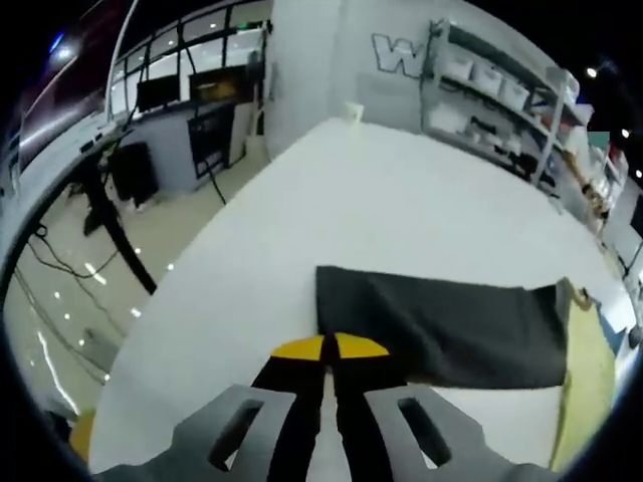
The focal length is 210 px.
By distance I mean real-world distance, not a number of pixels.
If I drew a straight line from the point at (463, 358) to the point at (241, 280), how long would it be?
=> Roughly 221 millimetres.
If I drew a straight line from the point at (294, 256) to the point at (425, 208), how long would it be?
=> Roughly 229 millimetres.
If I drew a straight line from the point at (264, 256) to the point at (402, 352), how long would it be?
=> Roughly 160 millimetres.
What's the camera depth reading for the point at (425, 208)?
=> Roughly 319 millimetres.
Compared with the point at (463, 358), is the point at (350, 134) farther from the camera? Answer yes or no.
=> Yes.
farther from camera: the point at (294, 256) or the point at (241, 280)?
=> The point at (294, 256).
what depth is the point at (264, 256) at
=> Roughly 214 millimetres.
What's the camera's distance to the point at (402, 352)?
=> Roughly 145 millimetres.
